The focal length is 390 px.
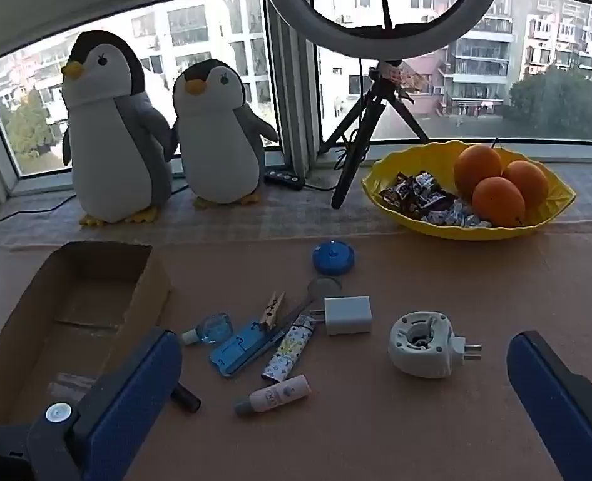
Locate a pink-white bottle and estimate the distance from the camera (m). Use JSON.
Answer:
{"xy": [273, 395], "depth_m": 0.325}

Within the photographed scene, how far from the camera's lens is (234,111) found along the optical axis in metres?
0.508

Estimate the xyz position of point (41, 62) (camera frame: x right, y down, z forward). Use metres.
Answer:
(-0.501, -0.324, 0.565)

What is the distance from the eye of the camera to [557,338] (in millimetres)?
333

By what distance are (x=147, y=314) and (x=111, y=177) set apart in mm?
256

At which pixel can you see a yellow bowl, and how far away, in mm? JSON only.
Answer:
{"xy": [554, 211], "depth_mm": 449}

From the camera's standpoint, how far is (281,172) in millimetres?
623

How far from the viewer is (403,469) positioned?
272 mm

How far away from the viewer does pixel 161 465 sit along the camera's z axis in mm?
295

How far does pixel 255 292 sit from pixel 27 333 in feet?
0.980

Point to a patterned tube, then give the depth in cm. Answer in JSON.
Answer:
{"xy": [288, 348], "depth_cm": 37.3}

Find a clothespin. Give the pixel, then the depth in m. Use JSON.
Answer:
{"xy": [273, 309], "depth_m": 0.403}

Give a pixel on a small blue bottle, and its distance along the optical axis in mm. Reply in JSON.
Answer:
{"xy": [210, 328], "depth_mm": 402}

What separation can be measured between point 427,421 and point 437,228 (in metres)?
0.219

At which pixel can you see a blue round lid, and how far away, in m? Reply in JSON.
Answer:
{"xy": [334, 258], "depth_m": 0.456}

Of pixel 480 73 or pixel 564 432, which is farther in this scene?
pixel 480 73

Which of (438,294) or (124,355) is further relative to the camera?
(438,294)

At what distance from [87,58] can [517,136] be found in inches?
28.79

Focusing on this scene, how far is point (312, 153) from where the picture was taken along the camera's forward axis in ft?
2.037

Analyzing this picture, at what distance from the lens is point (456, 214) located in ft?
1.513

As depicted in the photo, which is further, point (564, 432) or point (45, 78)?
point (45, 78)

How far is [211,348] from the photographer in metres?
0.392

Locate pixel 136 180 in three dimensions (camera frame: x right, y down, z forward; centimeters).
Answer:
(-24.8, -8.8, 55.4)
